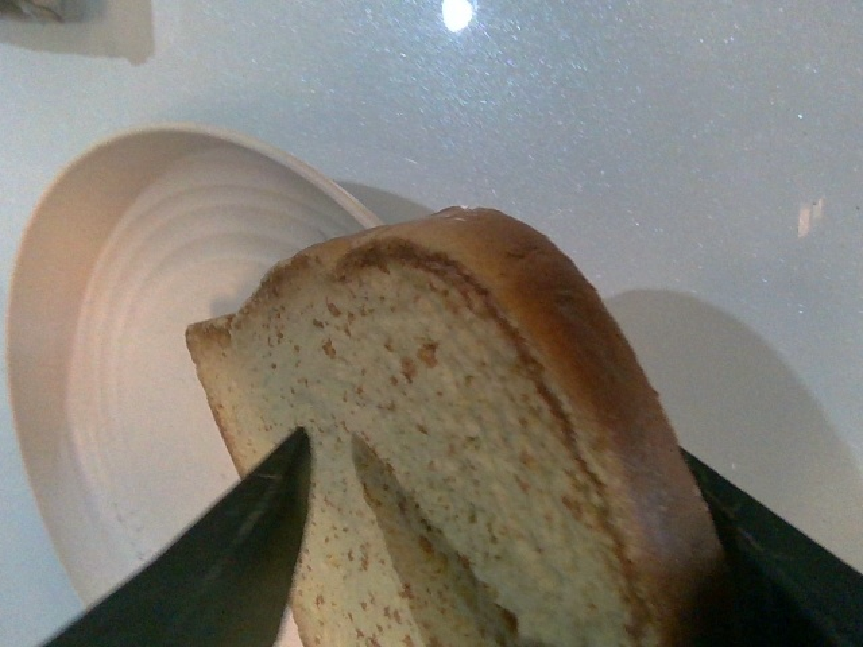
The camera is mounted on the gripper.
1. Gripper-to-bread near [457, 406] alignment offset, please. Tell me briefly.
About 0.2 inches to the left and 0.9 inches up.
